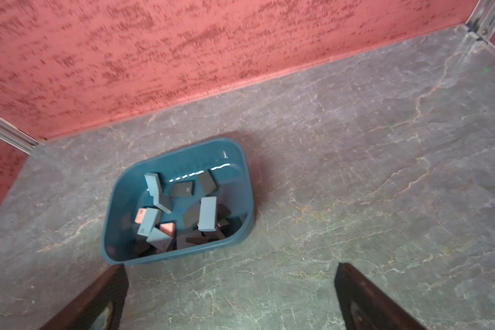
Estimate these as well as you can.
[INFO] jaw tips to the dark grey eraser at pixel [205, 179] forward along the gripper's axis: 10.7 inches
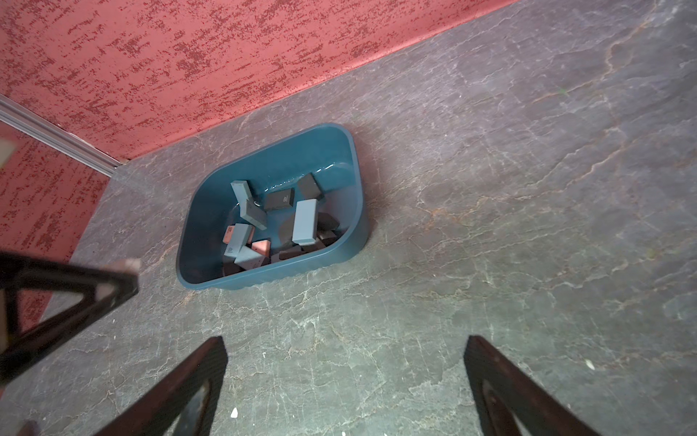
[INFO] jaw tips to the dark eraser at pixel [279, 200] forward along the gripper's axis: 10.4 inches
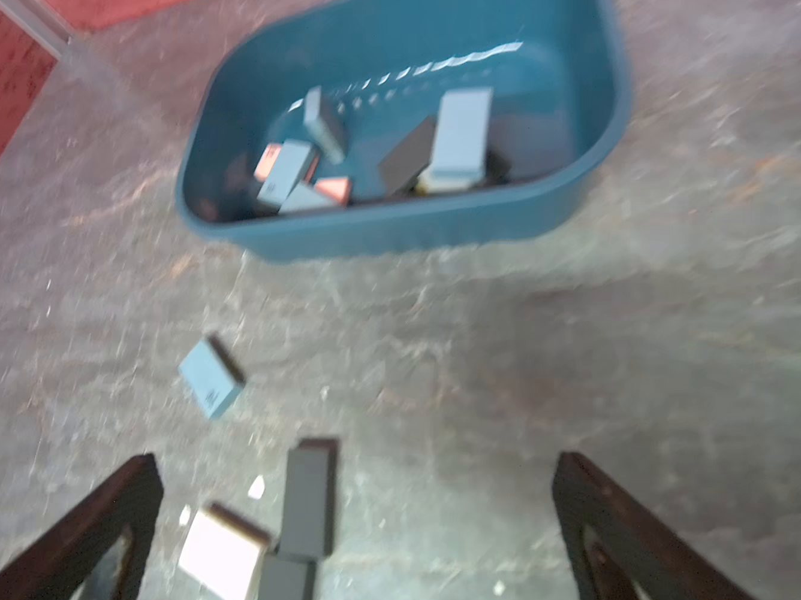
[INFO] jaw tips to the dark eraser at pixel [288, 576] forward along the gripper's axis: 1.7 inches
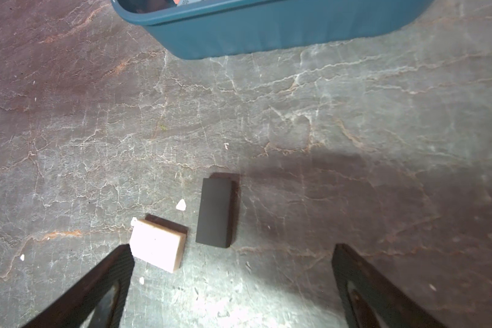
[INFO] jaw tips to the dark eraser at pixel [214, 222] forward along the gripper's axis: 1.8 inches
